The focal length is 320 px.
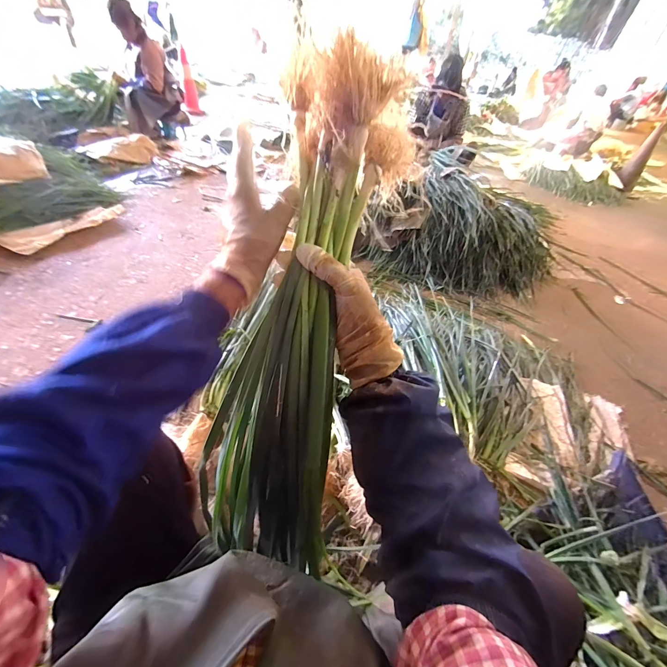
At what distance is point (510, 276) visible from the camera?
175.6 cm

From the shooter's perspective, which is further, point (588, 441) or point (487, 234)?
point (487, 234)

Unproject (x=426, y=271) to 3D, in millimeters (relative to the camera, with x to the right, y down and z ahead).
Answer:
(492, -325, 1700)

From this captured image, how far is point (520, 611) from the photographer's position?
0.754 ft

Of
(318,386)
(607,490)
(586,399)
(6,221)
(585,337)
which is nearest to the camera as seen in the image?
(318,386)

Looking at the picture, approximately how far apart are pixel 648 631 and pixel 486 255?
150.2 centimetres

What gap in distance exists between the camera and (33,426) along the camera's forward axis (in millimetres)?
204

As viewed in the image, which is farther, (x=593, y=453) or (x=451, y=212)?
(x=451, y=212)

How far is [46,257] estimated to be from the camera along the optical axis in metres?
1.503

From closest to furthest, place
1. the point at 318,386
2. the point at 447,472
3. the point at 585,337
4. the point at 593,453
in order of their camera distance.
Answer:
1. the point at 447,472
2. the point at 318,386
3. the point at 593,453
4. the point at 585,337

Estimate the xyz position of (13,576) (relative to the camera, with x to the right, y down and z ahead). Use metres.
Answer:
(-0.166, 0.127, 0.162)

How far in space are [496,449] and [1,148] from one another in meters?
2.747

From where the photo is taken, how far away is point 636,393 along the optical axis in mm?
1232

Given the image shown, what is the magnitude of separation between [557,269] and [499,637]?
215.2 centimetres

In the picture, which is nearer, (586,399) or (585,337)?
(586,399)

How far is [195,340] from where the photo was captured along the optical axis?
27.2cm

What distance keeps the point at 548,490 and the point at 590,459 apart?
1.138ft

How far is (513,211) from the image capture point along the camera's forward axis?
189.2cm

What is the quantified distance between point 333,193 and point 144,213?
6.774ft

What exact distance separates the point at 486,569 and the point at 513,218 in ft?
6.459

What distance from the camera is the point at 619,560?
64.4cm

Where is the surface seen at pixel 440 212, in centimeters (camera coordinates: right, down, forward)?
(56.4, -63.4, 170.3)

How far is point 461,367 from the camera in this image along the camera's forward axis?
1004mm
